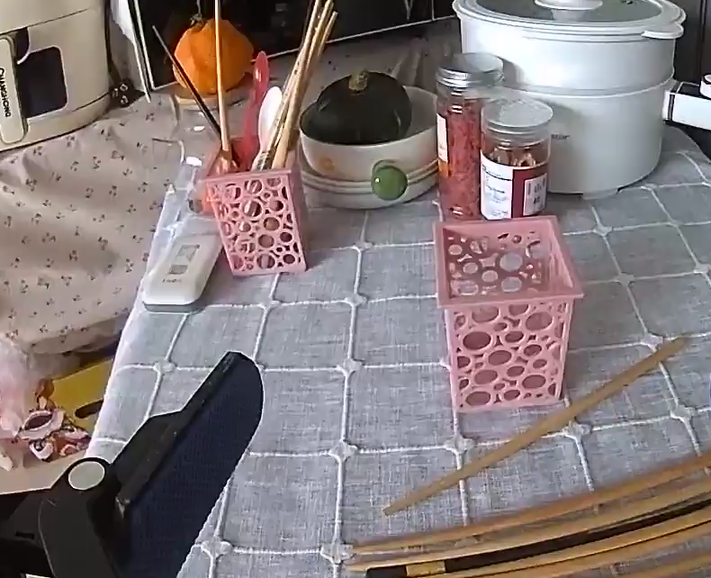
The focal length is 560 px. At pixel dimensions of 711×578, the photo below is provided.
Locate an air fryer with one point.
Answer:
(20, 21)

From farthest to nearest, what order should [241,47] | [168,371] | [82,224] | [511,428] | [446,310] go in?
1. [82,224]
2. [241,47]
3. [168,371]
4. [511,428]
5. [446,310]

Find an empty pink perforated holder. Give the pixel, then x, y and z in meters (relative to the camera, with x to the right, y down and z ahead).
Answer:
(507, 314), at (0.079, 0.014, 0.284)

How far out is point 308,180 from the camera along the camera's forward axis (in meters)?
0.526

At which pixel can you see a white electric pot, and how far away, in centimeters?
(570, 84), 41.9 centimeters

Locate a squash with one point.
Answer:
[363, 109]

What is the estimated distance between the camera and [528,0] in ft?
1.603

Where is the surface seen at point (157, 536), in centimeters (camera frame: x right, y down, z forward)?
(-3.3, 3.9, 7.7)

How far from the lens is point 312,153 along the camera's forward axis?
50.9 cm

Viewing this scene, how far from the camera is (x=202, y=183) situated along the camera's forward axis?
0.424 meters

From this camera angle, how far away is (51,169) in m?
0.602

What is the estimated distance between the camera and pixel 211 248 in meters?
0.492

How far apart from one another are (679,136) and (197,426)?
65.6 cm

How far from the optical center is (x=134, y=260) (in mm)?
703

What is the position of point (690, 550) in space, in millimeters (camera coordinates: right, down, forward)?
(165, 149, 233)

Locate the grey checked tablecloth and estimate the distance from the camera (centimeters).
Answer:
[400,302], 43.2 centimeters

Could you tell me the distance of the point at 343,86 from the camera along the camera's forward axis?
1.722 ft

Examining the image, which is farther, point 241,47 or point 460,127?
point 241,47

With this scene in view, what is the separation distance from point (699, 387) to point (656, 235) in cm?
17.7

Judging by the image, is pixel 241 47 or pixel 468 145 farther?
pixel 241 47

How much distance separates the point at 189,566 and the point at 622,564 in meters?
0.234

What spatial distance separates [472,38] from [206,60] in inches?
9.70
